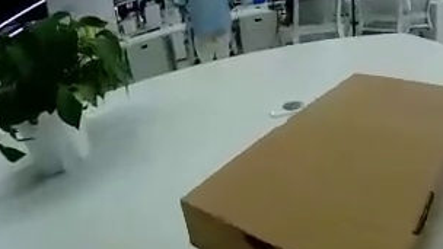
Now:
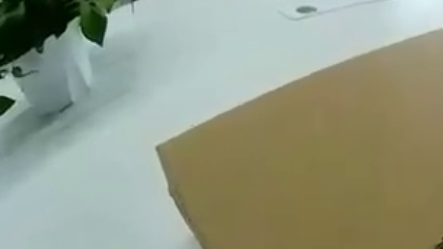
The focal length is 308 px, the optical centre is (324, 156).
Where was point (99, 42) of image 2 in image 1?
[77, 126]
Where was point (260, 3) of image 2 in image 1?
[258, 94]
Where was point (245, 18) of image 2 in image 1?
[234, 111]
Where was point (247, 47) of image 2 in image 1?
[212, 147]
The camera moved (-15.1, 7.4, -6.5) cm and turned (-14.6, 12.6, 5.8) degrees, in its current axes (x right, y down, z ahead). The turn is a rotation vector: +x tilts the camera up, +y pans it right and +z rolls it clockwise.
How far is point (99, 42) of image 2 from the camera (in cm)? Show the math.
In image 1: (77, 126)
Lens distortion: too large to triangulate
Estimated depth ≈ 31.8 cm
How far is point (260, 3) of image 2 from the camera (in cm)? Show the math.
In image 1: (258, 94)
Lens distortion: too large to triangulate
Estimated depth ≈ 60.5 cm
